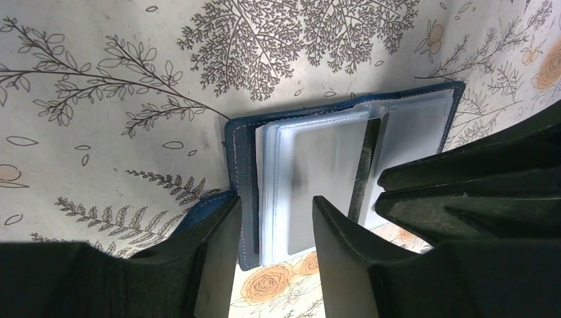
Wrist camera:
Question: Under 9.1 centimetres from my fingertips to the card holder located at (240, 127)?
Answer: yes

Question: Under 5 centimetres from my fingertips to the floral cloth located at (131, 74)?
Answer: no

